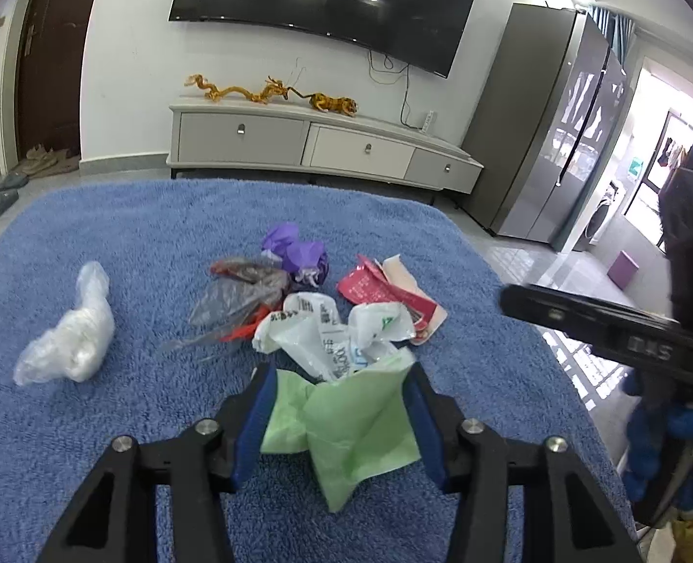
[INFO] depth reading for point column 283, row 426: 11.7 cm
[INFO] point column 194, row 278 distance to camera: 20.2 cm
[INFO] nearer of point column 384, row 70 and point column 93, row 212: point column 93, row 212
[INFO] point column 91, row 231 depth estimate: 20.3 cm
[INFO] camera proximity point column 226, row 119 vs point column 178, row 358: point column 178, row 358
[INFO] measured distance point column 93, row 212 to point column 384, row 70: 171.3 cm
